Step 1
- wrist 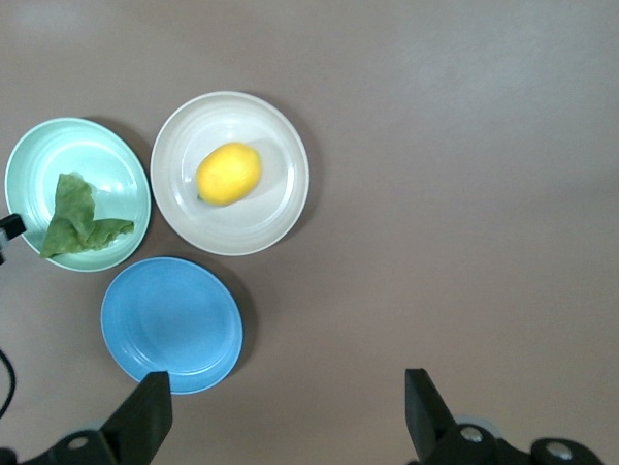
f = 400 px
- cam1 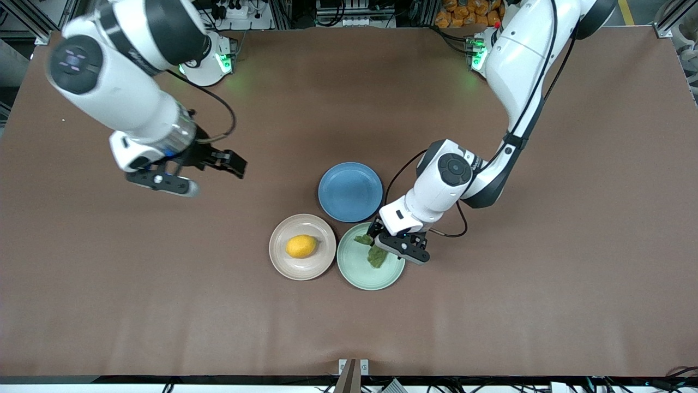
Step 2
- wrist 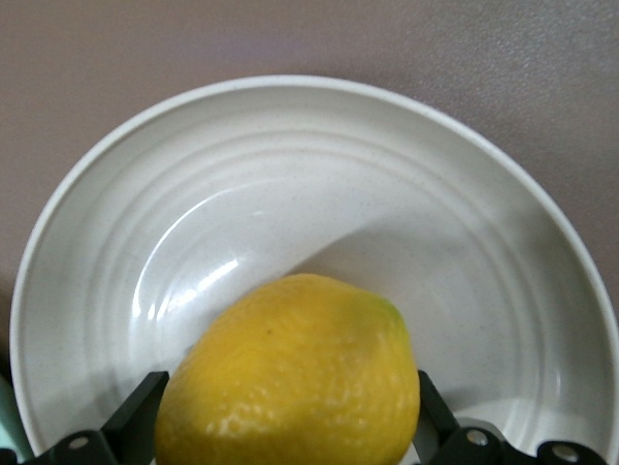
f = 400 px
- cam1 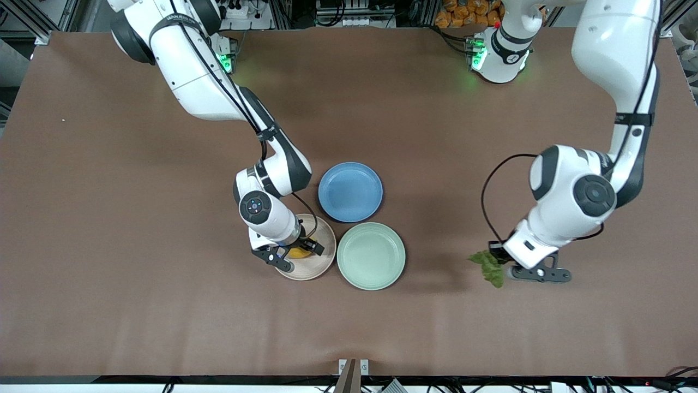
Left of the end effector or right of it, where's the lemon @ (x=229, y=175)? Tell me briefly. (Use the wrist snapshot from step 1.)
The lemon @ (x=229, y=175) is positioned to the gripper's left.
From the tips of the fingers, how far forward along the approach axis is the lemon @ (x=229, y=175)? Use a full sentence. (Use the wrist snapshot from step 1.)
Along where the gripper points, the separation between its tips and the lemon @ (x=229, y=175) is 29.0 centimetres.
